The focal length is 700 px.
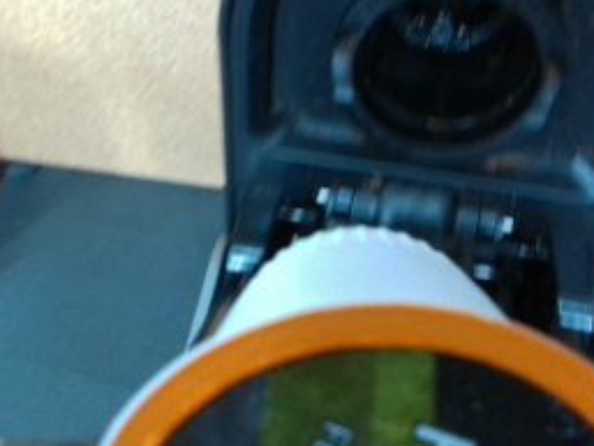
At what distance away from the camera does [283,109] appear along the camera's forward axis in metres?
0.206

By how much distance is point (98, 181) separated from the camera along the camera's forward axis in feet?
2.039

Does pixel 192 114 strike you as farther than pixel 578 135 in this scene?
Yes

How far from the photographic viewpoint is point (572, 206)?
0.203 metres

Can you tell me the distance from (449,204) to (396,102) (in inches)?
1.33

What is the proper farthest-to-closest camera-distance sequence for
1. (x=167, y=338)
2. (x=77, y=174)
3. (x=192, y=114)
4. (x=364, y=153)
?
(x=77, y=174), (x=192, y=114), (x=167, y=338), (x=364, y=153)

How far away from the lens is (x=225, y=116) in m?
0.200

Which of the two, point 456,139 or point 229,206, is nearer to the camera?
point 456,139

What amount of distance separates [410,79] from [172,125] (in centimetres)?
39.1

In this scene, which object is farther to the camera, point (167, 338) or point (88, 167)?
point (88, 167)

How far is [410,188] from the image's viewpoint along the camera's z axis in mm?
208

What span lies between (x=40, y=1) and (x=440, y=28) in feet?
1.282

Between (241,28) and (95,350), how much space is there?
37.6 centimetres

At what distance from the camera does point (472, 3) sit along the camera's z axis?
0.681 feet

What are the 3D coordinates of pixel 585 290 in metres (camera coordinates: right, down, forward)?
(0.082, 0.019, 0.204)

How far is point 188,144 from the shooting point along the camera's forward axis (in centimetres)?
58.7

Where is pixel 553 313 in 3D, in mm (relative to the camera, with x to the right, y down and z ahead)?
(73, 26, 204)

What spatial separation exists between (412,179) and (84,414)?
346mm

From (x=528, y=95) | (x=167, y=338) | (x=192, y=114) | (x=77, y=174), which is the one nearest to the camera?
(x=528, y=95)

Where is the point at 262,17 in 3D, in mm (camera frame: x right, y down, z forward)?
(-9, -53, 180)

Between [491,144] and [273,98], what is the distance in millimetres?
63

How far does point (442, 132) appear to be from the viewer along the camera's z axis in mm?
200

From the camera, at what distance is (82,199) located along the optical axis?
607 mm
